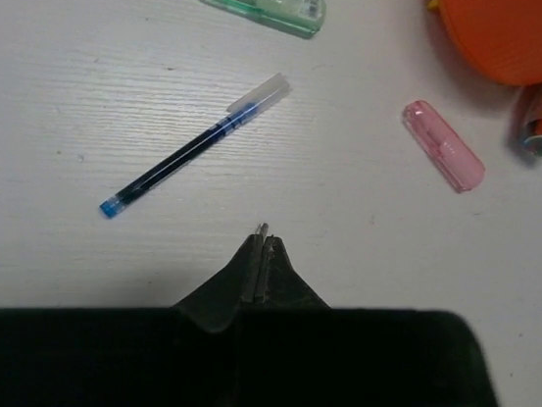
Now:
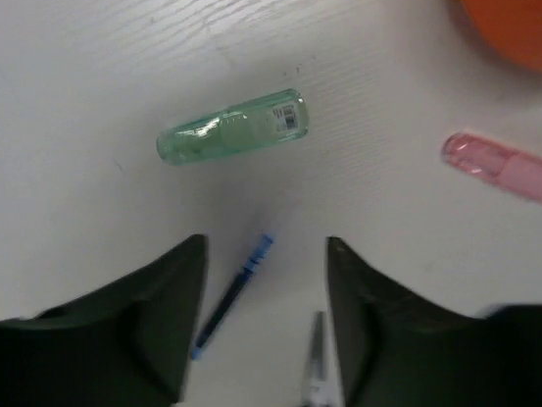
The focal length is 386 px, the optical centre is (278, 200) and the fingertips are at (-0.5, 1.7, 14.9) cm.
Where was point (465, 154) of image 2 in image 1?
[419, 120]
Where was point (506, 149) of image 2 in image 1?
[448, 126]
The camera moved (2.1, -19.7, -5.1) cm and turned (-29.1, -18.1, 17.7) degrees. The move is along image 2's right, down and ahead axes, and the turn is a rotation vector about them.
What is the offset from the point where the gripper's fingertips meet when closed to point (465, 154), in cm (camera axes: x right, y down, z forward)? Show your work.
In image 1: (419, 120)
Lens distortion: small
Without the rotation = (419, 120) rotated by (29.1, 18.1, -17.7) degrees = (579, -288)
Disparity in y = -288 - 154 = -442 px
Pixels from centre = -288 - 200 = -488 px
Depth = (focal length × move down - pixels from centre × move ahead) / disparity = (386 × (-19.7) - (-488) × (-5.1)) / (-442) = (-7604.2 - 2488.8) / (-442) = -10093 / (-442) = 22.8 cm
Right of the camera = (x - centre x) × depth / focal length = (465 - 278) × 22.8 / 386 = 11.0 cm
Down from the camera = (y - centre y) × depth / focal length = (154 - 200) × 22.8 / 386 = -2.7 cm
Offset = (right, down, depth) - fingertips = (11.0, -2.7, 22.8) - (-0.5, 1.7, 14.9) = (11.5, -4.4, 7.9) cm
Would the fingertips close on that exact spot? no
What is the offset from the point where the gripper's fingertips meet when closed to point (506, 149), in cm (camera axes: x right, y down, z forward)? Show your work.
In image 1: (448, 126)
Lens distortion: small
Without the rotation = (448, 126) rotated by (29.1, 18.1, -17.7) degrees = (639, -307)
Disparity in y = -307 - 149 = -456 px
Pixels from centre = -307 - 200 = -507 px
Depth = (focal length × move down - pixels from centre × move ahead) / disparity = (386 × (-19.7) - (-507) × (-5.1)) / (-456) = (-7604.2 - 2585.7) / (-456) = -10189.9 / (-456) = 22.3 cm
Right of the camera ≈ 13.3 cm
Down from the camera ≈ -3.0 cm
Offset = (right, down, depth) - fingertips = (13.3, -3.0, 22.3) - (-0.5, 1.7, 14.9) = (13.8, -4.7, 7.4) cm
Would the fingertips close on that exact spot? no
